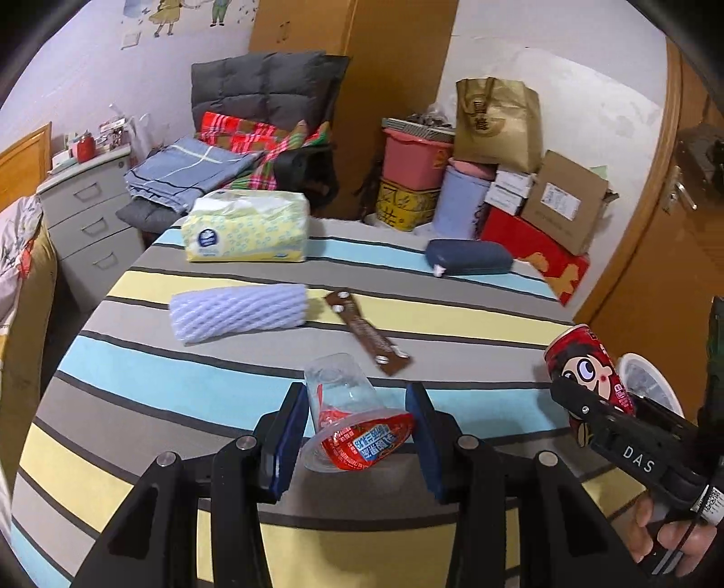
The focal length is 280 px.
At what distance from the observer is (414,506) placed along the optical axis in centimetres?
13.2

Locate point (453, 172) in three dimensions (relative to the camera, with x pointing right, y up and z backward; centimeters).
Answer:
(32.8, 49.8, -83.3)

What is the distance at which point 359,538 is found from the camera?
114 mm

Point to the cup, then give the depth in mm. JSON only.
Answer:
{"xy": [351, 416], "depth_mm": 92}

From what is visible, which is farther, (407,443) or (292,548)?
(407,443)

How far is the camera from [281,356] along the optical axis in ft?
0.647

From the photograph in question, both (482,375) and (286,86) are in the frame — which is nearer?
(482,375)

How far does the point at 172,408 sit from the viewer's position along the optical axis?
14.6 cm

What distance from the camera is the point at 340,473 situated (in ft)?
0.467

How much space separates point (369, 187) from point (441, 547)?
1097 mm

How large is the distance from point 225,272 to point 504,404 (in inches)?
11.18

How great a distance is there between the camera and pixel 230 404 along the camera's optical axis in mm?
161

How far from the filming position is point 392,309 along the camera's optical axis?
25.8 centimetres

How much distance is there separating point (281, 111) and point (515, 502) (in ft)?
2.748

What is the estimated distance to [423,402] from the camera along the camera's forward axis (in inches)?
3.77

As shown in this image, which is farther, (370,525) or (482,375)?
(482,375)

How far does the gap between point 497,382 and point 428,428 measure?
16.3cm

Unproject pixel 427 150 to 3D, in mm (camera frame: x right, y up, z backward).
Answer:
(230, 556, -795)
